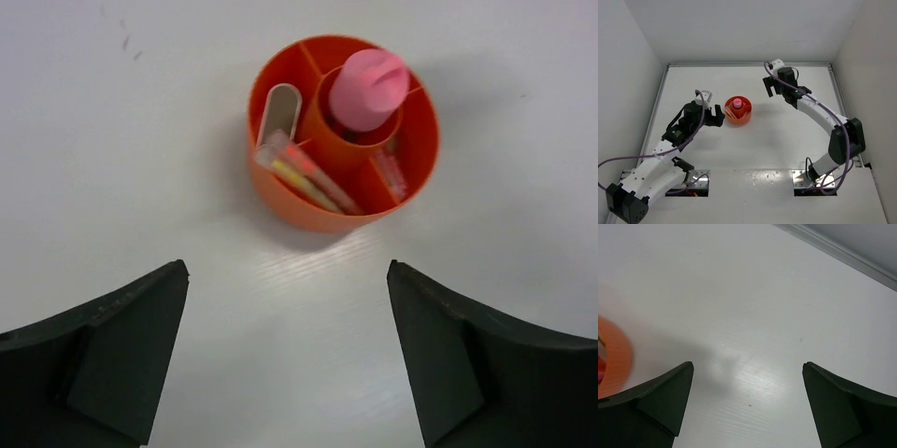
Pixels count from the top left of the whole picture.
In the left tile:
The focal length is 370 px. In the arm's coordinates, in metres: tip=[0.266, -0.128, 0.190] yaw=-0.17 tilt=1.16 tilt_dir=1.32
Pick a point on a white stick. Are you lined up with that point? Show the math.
White stick: at (278, 110)
Spot straight below the gripper: (255, 302)
Gap right in the image ≈ 0.010 m
Gap up in the image ≈ 0.149 m
Image right, in the arm's axes = (cos(yaw), sin(yaw)) = (cos(-0.17), sin(-0.17)) = (0.986, -0.169)
Image up, in the arm's axes = (-sin(yaw), cos(yaw)) = (0.169, 0.986)
Move = gap right × image right + gap up × image up = 0.010 × (0.986, -0.169) + 0.149 × (0.169, 0.986) = (0.035, 0.145) m
New position = tip + move = (0.266, -0.128) + (0.035, 0.145) = (0.301, 0.017) m
Distance to move = √(0.035² + 0.145²) = 0.149 m
Lined up (within 0.02 m)? 0.149 ≥ 0.02, so no
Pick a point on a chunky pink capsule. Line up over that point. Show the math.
Chunky pink capsule: at (367, 89)
Spot straight below the gripper: (255, 302)
Gap right in the image ≈ 0.055 m
Gap up in the image ≈ 0.117 m
Image right, in the arm's axes = (cos(yaw), sin(yaw)) = (cos(-0.17), sin(-0.17)) = (0.986, -0.169)
Image up, in the arm's axes = (-sin(yaw), cos(yaw)) = (0.169, 0.986)
Move = gap right × image right + gap up × image up = 0.055 × (0.986, -0.169) + 0.117 × (0.169, 0.986) = (0.074, 0.106) m
New position = tip + move = (0.266, -0.128) + (0.074, 0.106) = (0.340, -0.022) m
Distance to move = √(0.074² + 0.106²) = 0.129 m
Already lined up (within 0.02 m)? 0.129 ≥ 0.02, so no
